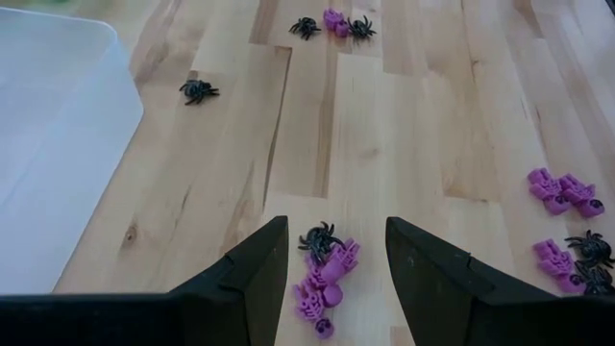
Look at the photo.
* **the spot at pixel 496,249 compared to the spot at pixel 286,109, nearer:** The spot at pixel 496,249
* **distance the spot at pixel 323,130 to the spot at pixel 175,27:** 18.5 cm
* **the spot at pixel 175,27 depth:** 30.1 cm
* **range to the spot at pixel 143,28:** 29.8 cm
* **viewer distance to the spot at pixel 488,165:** 24.7 cm
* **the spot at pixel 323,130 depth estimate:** 25.4 cm
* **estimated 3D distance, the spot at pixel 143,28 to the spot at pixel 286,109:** 17.0 cm
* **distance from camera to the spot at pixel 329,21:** 30.8 cm
